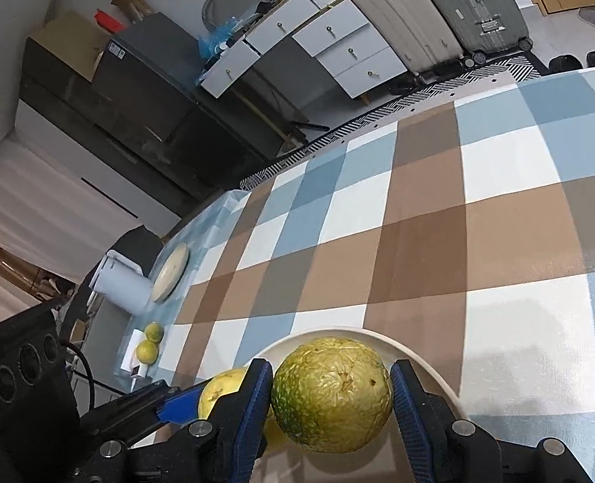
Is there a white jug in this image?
yes

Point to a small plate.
(172, 270)

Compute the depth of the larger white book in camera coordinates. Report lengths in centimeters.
I can't answer that: there isn't a larger white book in the photo.

